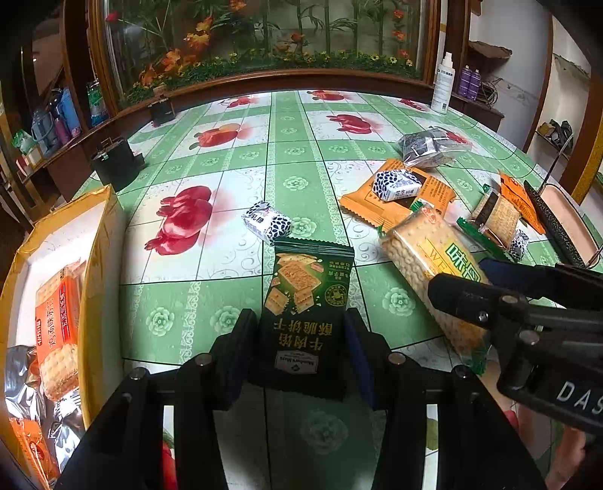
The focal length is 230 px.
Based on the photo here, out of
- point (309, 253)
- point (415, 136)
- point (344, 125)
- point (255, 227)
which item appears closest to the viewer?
point (309, 253)

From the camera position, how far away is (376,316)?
0.13 meters

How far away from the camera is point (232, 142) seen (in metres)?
0.28

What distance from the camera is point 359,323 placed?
0.338 feet

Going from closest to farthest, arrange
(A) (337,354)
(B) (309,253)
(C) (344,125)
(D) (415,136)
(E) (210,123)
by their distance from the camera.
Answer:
1. (A) (337,354)
2. (B) (309,253)
3. (D) (415,136)
4. (C) (344,125)
5. (E) (210,123)

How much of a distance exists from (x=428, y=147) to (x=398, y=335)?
7.05 inches

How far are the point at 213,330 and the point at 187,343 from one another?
0.02 m

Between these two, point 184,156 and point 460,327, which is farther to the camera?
point 184,156

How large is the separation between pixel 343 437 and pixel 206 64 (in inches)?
53.87

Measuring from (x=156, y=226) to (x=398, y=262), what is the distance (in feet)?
0.65

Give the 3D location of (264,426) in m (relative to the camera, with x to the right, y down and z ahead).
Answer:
(-0.017, 0.086, 0.091)

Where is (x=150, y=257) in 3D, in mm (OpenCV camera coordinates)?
(-121, 3, 160)

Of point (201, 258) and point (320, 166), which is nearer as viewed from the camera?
point (201, 258)

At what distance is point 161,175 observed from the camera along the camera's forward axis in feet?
0.79

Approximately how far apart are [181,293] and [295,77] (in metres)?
1.17

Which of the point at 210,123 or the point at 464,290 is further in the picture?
the point at 210,123

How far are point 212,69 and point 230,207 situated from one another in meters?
1.17

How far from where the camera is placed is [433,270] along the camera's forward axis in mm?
110

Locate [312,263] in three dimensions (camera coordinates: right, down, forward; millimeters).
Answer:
(8, 6, 138)

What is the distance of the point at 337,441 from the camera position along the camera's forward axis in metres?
0.09

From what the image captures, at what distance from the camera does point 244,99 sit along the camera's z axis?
42.9 cm

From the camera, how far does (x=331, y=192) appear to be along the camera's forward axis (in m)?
0.20

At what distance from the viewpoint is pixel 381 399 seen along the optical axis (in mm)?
62
